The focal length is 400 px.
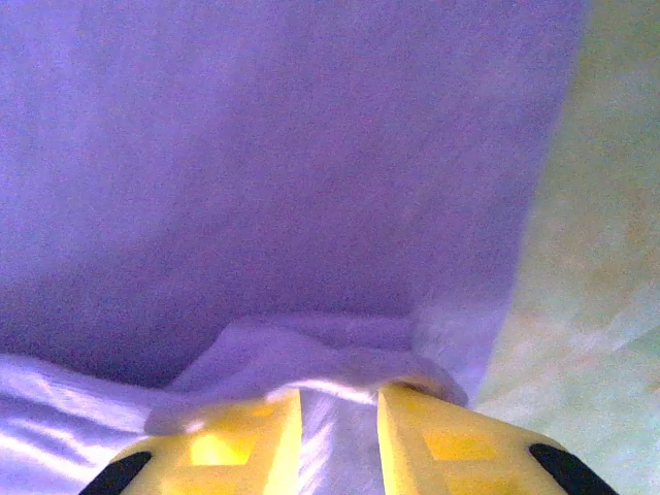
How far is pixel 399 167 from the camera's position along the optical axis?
0.090 meters

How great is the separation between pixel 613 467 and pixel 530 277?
3.60 inches

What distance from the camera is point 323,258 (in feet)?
0.315

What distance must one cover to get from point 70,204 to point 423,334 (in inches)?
3.52

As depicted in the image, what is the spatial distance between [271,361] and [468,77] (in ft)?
0.250

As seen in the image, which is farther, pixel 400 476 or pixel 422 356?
pixel 422 356

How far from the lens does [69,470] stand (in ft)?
0.329

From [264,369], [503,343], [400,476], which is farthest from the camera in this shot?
[503,343]

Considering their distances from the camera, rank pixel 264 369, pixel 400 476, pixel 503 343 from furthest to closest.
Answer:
pixel 503 343, pixel 264 369, pixel 400 476

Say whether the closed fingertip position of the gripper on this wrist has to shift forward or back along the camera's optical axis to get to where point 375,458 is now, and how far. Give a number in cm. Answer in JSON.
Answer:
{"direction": "forward", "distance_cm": 2.6}

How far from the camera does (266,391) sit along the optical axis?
89 mm

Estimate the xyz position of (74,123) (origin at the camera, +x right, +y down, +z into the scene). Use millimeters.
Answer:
(-51, -25, 78)

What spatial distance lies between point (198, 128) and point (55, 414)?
7.6 centimetres

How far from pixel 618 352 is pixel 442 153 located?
0.086m

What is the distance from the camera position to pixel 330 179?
0.291 ft

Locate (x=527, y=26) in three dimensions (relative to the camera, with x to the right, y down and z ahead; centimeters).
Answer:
(4.0, -4.5, 8.1)

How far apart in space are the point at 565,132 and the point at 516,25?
0.027 m

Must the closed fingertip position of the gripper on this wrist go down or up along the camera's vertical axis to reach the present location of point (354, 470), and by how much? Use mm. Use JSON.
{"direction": "down", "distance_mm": 30}

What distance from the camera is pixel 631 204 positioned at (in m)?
0.101

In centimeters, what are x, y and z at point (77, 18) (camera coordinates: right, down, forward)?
(-4.6, -4.2, 7.2)

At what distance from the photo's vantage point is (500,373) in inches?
4.62

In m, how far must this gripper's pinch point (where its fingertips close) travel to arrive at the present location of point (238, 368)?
0.025

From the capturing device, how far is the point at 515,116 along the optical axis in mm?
88

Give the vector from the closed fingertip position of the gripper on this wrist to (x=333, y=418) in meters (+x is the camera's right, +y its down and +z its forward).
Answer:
(-0.002, 0.010, 0.016)

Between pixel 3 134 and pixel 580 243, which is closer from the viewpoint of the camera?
pixel 3 134

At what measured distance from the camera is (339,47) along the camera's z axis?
0.079 meters

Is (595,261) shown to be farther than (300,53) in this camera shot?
Yes
